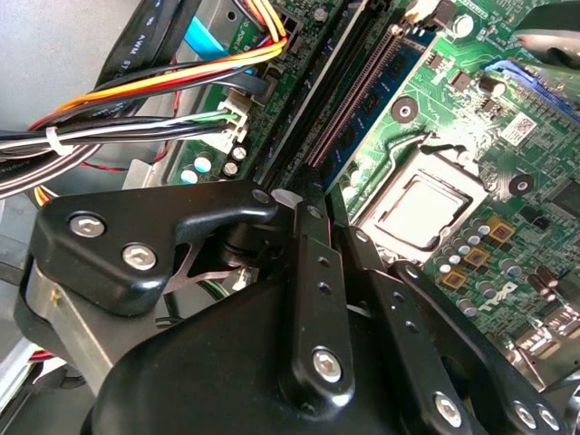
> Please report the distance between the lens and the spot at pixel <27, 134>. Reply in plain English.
The spot at pixel <27, 134> has a depth from the camera of 0.110 metres.
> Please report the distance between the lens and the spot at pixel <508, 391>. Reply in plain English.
The spot at pixel <508, 391> has a depth from the camera of 0.084 metres.
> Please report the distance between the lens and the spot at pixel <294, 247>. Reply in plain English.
The spot at pixel <294, 247> has a depth from the camera of 0.106 metres.
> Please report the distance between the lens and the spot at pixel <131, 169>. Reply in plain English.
The spot at pixel <131, 169> has a depth from the camera of 0.182 metres.
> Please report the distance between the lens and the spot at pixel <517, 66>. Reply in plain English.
The spot at pixel <517, 66> has a depth from the camera of 0.136 metres.
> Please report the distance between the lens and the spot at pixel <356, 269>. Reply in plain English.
The spot at pixel <356, 269> has a depth from the camera of 0.111 metres.
